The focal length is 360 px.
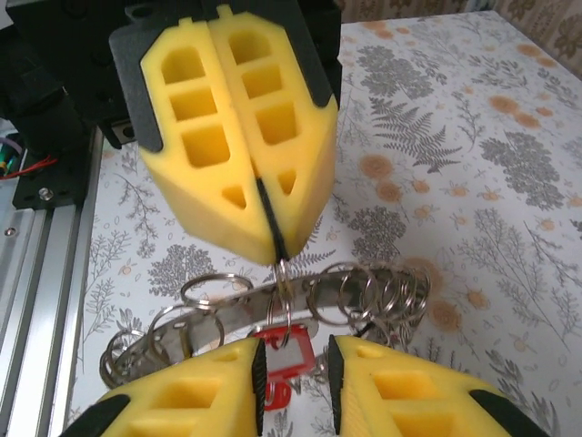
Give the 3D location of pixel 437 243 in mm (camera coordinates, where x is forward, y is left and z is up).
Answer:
(362, -147, -26)

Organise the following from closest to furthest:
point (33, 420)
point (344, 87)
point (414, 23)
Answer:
point (33, 420) < point (344, 87) < point (414, 23)

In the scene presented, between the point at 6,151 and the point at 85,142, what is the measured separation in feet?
0.335

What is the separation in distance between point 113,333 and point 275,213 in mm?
283

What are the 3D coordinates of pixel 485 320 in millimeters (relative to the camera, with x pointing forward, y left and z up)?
(314, -171, -91)

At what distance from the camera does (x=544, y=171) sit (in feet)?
1.396

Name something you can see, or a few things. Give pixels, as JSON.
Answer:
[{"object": "red key tag", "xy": [295, 350]}, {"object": "keyring", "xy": [227, 310]}, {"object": "small wire ring", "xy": [286, 297]}]

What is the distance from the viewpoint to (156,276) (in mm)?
334

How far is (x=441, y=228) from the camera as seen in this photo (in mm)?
372

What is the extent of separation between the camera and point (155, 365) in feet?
0.478

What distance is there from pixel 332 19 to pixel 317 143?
73mm

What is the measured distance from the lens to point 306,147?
8.8 cm

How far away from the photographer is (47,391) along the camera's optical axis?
27.4 cm

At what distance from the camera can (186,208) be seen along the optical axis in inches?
3.61

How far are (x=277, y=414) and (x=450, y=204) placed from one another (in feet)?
0.912

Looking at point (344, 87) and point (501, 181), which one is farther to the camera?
point (344, 87)

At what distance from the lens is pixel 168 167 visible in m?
0.084

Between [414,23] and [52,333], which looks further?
[414,23]
